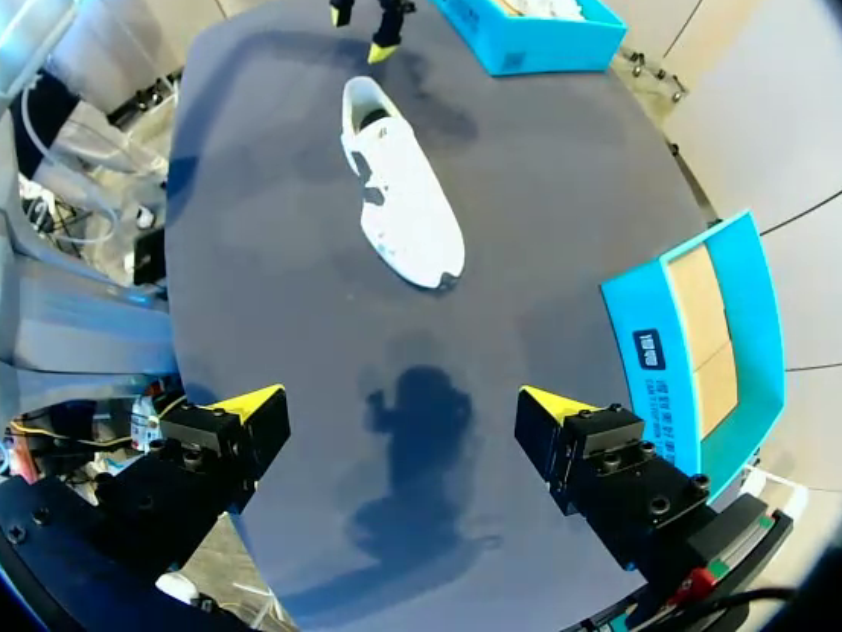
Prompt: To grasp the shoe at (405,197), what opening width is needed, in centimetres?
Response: 9.0

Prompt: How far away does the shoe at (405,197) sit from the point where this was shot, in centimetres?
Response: 35.7

